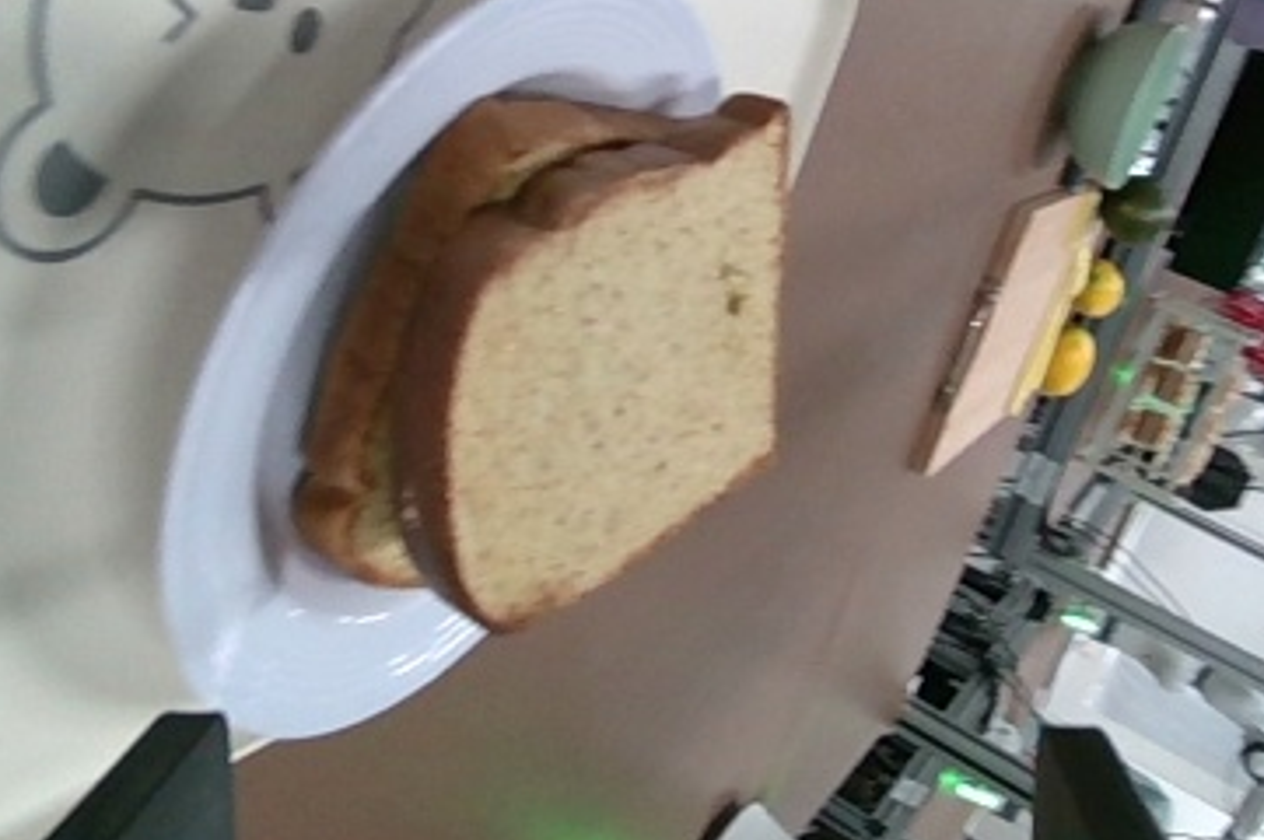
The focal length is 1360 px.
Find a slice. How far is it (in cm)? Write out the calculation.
Position in the image: (582, 400)
Endpoints: (578, 596), (594, 152)
Size in the image = √((594 − 578)² + (596 − 152)²) = 444 px
Physical size ≈ 11.4 cm
Depth = focal length × physical size / size in the image = 1360 × 11.4 / 444 = 34.9 cm
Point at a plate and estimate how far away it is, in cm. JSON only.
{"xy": [285, 645], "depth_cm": 34.4}
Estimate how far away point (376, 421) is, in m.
0.337
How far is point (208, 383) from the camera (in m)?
0.265
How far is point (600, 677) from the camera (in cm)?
65.1
